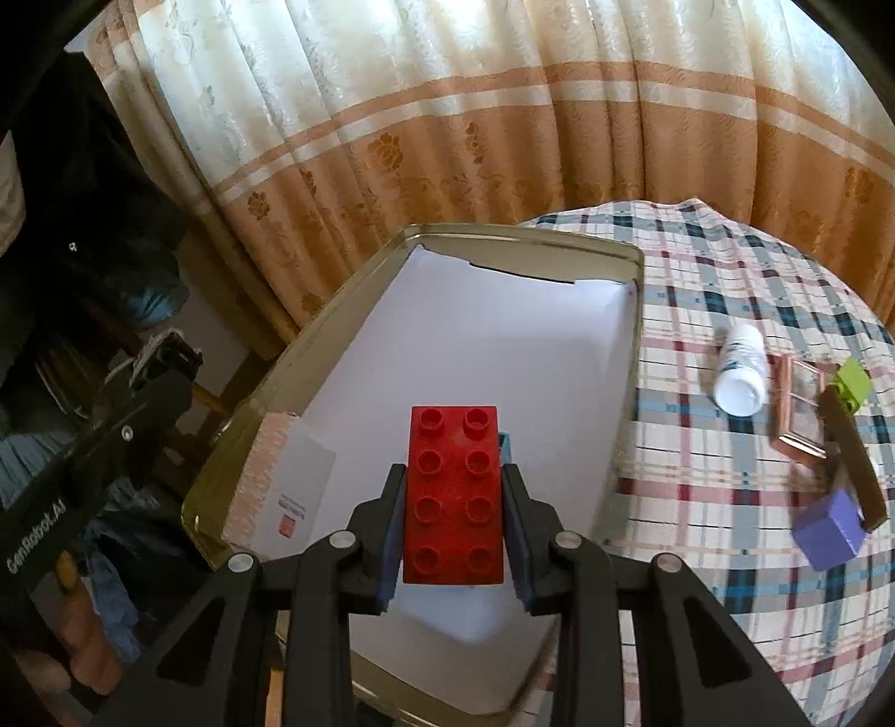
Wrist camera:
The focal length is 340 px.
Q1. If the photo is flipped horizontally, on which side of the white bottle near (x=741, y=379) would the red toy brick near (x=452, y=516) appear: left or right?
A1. Right.

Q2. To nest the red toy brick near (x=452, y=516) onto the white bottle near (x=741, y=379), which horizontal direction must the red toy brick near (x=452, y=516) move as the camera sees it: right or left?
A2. Right.

